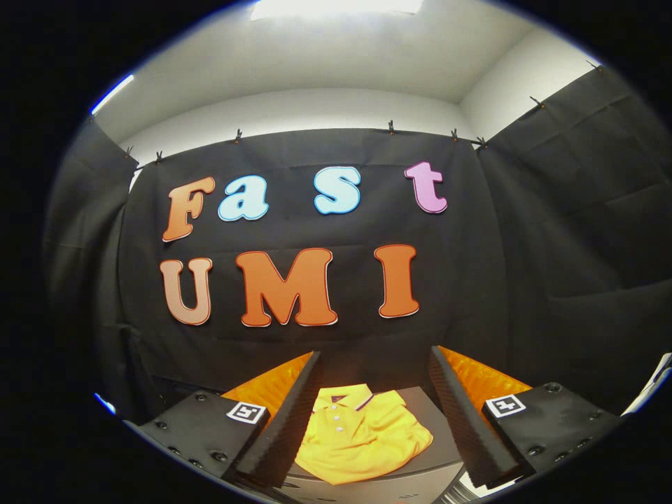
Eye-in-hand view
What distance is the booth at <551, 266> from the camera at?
Maybe 0.614m.
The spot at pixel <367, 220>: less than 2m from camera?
yes
